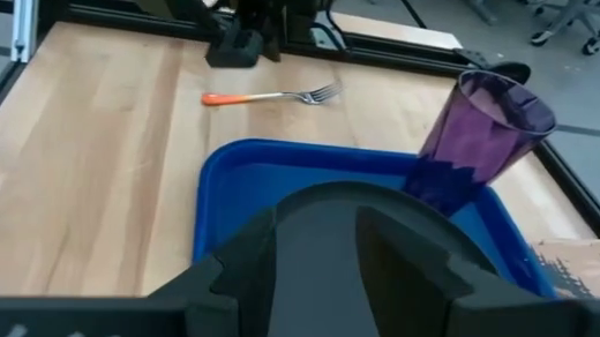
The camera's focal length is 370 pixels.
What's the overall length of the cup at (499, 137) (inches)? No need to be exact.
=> ~6 in
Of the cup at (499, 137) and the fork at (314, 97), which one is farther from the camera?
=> the fork
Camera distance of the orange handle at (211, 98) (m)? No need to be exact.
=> ~0.48 m
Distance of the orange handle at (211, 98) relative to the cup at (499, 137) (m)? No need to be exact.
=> ~0.32 m
